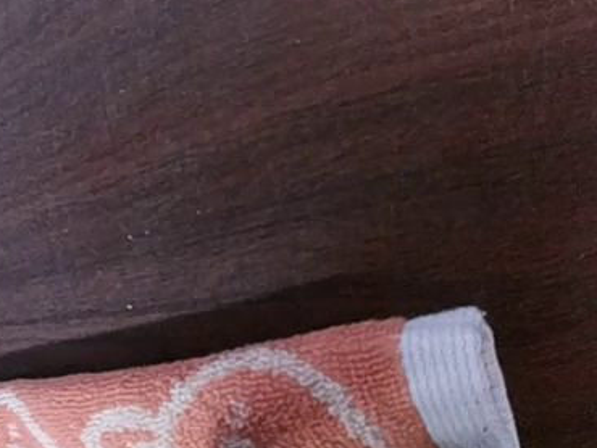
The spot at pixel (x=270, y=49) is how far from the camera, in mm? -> 108 mm
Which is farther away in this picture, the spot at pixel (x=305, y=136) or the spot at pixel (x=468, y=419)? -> the spot at pixel (x=305, y=136)
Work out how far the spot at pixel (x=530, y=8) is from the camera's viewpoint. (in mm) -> 87 mm
